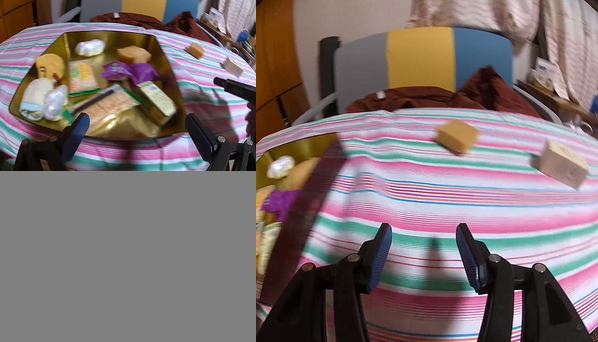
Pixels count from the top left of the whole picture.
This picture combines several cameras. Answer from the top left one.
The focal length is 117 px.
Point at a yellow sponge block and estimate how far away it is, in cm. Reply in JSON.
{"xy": [134, 55], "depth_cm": 25.6}
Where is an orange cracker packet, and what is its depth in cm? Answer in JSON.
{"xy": [82, 75], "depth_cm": 20.3}
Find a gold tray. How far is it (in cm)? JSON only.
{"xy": [166, 63], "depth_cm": 23.3}
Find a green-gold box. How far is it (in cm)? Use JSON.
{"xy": [157, 99], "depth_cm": 17.6}
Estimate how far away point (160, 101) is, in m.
0.174
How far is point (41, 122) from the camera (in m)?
0.140
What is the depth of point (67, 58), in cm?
27.2
